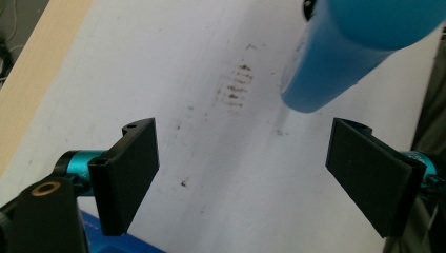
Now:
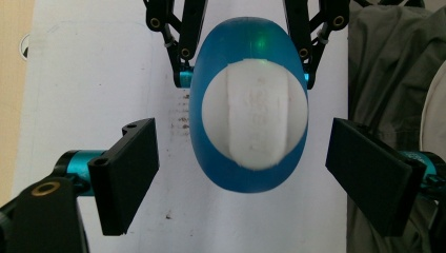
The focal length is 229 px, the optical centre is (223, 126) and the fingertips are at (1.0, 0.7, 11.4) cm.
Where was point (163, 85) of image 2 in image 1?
[222, 49]
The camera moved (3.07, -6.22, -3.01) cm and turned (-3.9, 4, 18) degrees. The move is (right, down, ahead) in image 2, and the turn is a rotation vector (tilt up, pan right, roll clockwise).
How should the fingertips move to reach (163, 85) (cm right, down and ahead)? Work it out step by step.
Match in image 1: (222, 49)
Lens distortion: small
With the camera's turn undone = (222, 49) rotated by (3.9, -4, -18) degrees = (179, 38)
Shift in y = 38 - 85 = -47 px
Pixels from centre = 38 - 126 = -88 px
Depth = (focal length * move down - pixels from centre * move ahead) / shift = (229 * (-6.22) - (-88) * (-3.01)) / (-47) = (-1424.38 - 264.88) / (-47) = -1689.26 / (-47) = 35.9 cm
Right of the camera = (x - centre x) * depth / focal length = (163 - 223) * 35.9 / 229 = -9.4 cm
Down from the camera = (y - centre y) * depth / focal length = (85 - 126) * 35.9 / 229 = -6.4 cm
Offset = (right, down, depth) - fingertips = (-9.4, -6.4, 35.9) - (1.0, 0.7, 11.4) = (-10.4, -7.1, 24.5) cm
Would the fingertips close on that exact spot? no
